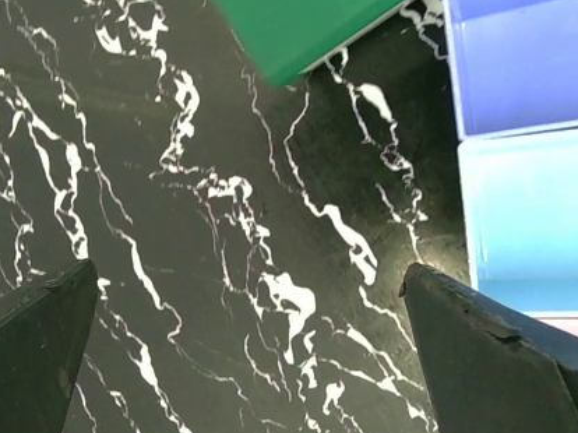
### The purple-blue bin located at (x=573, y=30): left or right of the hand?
right

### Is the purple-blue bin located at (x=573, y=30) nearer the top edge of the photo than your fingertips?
yep

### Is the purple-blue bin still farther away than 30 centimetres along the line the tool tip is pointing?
nope

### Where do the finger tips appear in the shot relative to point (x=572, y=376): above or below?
above

